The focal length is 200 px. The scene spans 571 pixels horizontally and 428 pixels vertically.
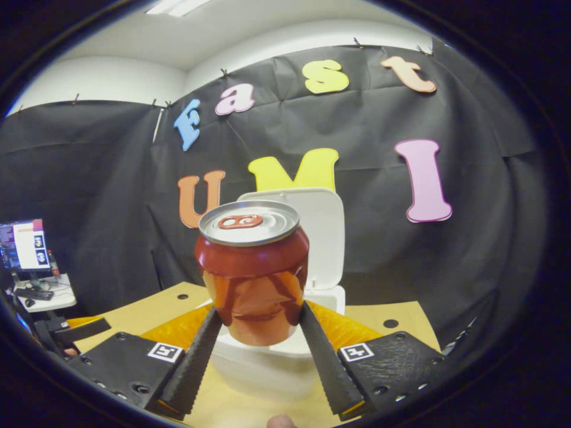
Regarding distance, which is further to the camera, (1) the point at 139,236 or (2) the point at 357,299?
(1) the point at 139,236

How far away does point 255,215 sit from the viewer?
106mm

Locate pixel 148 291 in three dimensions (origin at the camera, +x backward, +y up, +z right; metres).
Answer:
(-0.879, -0.560, -0.853)

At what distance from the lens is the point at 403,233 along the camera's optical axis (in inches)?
20.29

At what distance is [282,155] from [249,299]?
66.2 cm

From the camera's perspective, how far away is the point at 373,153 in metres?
0.559

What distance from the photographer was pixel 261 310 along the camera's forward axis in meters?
0.093

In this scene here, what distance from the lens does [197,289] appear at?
0.802m

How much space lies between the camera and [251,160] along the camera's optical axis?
0.733 metres

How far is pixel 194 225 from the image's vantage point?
84.3cm

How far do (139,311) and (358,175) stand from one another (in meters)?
1.032

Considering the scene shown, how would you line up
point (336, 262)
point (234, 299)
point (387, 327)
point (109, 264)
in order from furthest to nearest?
point (109, 264) > point (387, 327) > point (336, 262) > point (234, 299)

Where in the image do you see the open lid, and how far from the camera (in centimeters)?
(323,238), 29.3 centimeters

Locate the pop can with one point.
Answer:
(253, 270)

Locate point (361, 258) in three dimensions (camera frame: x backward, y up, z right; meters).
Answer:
(-0.575, -0.160, 0.253)

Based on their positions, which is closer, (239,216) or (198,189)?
(239,216)

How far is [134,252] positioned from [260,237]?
1180 millimetres

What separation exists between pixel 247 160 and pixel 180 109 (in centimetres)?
74.2

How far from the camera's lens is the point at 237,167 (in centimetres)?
76.3

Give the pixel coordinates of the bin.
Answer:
[266,362]
